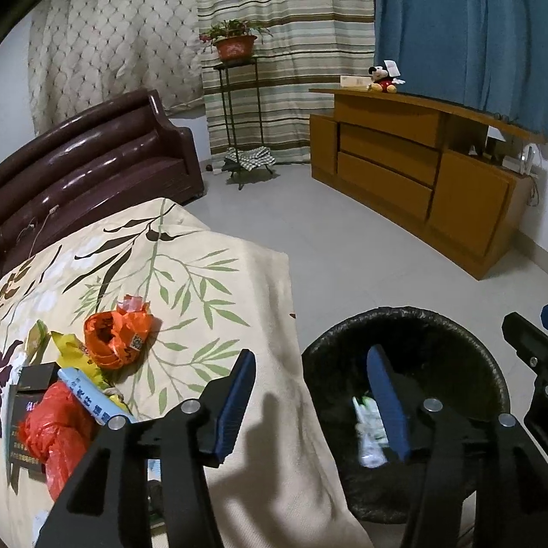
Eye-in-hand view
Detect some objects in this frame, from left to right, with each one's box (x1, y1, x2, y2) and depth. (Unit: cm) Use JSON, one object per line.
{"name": "orange plastic wrapper", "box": [84, 295, 152, 370], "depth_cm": 13.7}
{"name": "black metal plant stand", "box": [214, 56, 273, 190], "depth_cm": 177.4}
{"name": "black trash bin", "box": [302, 307, 510, 523], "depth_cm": 29.6}
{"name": "brown wooden cabinet", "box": [310, 89, 543, 279], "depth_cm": 108.9}
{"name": "mickey mouse plush toy", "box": [368, 60, 405, 93], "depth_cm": 104.9}

